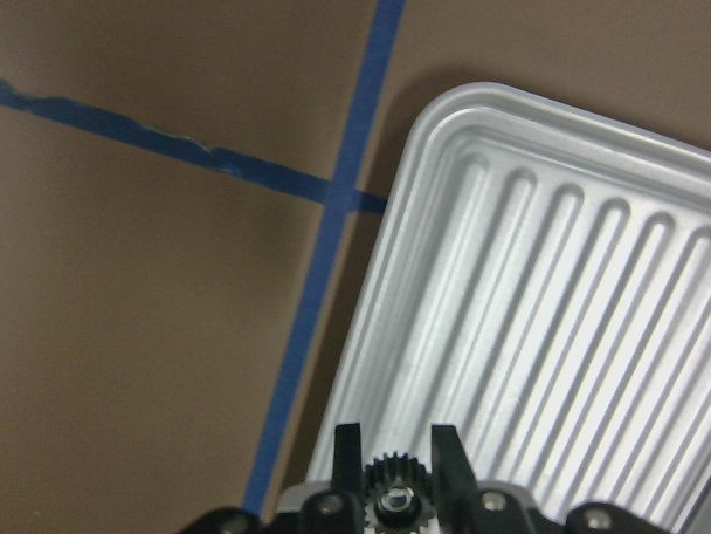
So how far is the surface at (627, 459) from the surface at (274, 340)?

17.2cm

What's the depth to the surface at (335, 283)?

22.8cm

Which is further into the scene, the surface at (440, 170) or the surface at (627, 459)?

The surface at (627, 459)

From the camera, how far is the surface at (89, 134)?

20.9cm

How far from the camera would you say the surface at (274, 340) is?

23.5cm

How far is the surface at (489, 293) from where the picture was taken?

22.8cm

